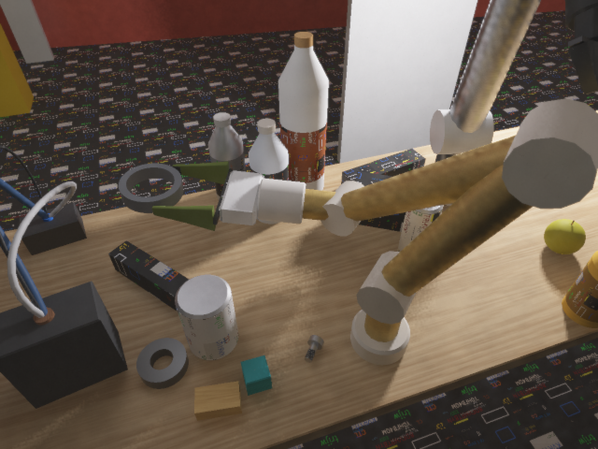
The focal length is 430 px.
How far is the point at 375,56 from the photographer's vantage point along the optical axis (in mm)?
1789

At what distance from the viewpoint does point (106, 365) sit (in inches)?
22.97

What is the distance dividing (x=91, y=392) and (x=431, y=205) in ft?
1.676

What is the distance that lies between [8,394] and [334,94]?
238.8cm

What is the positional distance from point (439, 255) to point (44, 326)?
46.7cm

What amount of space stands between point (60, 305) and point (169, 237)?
0.282 m

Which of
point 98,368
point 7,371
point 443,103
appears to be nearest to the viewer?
point 7,371

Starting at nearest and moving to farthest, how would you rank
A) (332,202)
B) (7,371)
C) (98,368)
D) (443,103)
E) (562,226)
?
(7,371) < (98,368) < (332,202) < (562,226) < (443,103)

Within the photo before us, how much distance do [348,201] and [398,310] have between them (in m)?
0.193

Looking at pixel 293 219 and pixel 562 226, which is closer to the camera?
pixel 293 219

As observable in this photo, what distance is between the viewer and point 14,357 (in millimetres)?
499

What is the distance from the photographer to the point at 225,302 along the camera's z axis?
564mm

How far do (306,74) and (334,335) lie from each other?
1.394ft

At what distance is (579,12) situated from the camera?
0.439 m

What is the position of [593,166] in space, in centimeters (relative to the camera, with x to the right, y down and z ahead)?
(21.1, -4.1, 30.9)

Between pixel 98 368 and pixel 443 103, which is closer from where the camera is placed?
pixel 98 368

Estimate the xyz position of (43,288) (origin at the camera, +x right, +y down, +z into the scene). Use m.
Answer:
(-0.426, 0.107, 0.719)

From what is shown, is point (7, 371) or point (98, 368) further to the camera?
point (98, 368)

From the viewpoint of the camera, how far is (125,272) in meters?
0.722

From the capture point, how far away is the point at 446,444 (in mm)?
1168

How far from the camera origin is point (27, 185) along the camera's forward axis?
6.554 feet

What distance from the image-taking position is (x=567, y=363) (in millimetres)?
1340

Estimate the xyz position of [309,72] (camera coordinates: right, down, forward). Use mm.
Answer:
(18, -253, 720)
